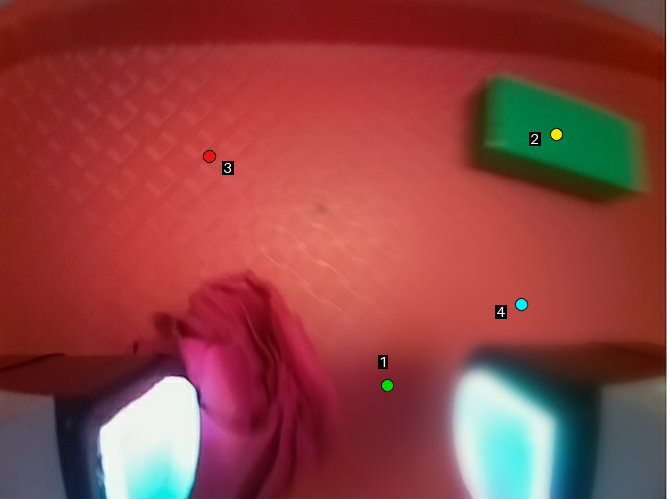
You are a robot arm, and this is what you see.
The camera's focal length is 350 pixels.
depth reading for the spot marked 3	0.12 meters
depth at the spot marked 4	0.13 meters
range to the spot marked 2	0.13 meters
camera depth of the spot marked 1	0.12 meters
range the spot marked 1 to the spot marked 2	0.12 meters
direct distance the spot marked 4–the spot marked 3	0.13 meters
